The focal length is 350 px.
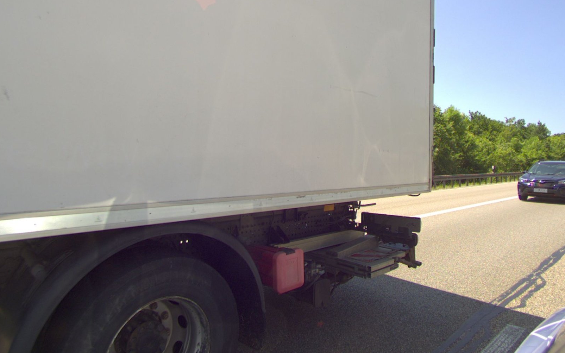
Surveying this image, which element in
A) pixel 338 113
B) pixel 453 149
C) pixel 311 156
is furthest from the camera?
pixel 453 149

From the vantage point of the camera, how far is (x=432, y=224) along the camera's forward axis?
8720 millimetres

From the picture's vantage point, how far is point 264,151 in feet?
7.15

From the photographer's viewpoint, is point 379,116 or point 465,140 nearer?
point 379,116

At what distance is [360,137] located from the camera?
290 centimetres

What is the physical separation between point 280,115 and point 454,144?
130ft

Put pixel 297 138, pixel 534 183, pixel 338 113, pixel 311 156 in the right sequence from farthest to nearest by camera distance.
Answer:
pixel 534 183, pixel 338 113, pixel 311 156, pixel 297 138

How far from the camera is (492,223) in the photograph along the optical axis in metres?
9.05

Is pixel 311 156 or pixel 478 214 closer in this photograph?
pixel 311 156

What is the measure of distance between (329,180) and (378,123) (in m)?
0.82

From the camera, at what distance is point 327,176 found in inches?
103

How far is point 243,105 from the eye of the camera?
1.92 meters

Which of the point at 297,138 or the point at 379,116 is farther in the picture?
the point at 379,116

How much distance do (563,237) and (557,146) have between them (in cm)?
8125

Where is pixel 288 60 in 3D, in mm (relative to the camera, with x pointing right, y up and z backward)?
(36, 684, -2121)

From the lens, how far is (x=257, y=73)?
210cm

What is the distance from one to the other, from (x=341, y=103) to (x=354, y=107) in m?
0.17

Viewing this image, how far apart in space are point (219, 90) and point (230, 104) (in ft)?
0.29

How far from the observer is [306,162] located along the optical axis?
7.84 ft

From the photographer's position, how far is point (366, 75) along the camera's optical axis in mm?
2938

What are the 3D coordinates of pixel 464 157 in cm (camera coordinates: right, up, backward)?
(2146, 217, -4264)

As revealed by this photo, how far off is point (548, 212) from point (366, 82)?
11594 mm

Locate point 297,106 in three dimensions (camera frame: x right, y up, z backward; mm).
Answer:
(98, 432, -2244)
